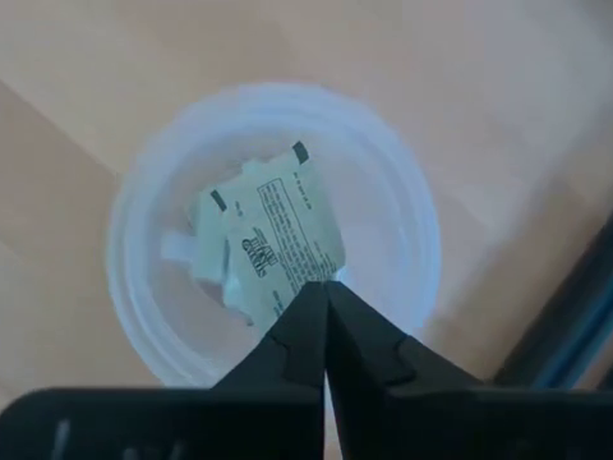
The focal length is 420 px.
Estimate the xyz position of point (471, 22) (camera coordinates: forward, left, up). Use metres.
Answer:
(0.205, -0.080, 0.100)

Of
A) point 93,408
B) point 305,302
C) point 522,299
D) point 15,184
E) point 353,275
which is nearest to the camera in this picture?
point 93,408

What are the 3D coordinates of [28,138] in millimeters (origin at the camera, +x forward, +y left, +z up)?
(157, 111, 37)

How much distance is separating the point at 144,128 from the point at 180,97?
0.065 ft

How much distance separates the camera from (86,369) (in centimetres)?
16.6

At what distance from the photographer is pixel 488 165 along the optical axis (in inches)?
8.28

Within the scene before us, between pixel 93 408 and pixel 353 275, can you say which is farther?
pixel 353 275

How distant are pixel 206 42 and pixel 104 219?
0.086 metres

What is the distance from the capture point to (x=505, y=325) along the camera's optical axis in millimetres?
217

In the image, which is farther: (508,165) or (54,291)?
(508,165)

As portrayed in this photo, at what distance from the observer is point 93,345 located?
167 millimetres

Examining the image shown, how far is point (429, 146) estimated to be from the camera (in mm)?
202

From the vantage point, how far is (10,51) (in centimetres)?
15.5

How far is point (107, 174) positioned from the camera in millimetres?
166

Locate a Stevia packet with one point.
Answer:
[279,249]

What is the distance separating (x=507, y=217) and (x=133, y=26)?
0.639 feet

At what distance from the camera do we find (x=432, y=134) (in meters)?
0.202

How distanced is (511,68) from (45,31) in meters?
0.212
